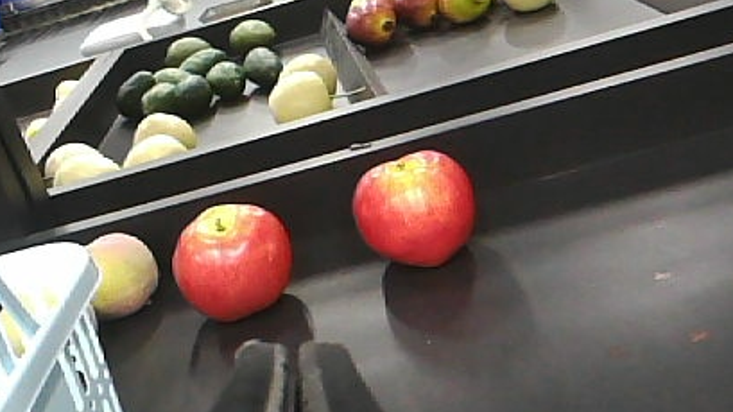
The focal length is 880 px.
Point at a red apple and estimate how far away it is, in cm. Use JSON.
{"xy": [414, 205], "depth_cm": 68.2}
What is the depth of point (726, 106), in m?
0.776
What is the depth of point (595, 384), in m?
0.529
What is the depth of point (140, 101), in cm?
135.4
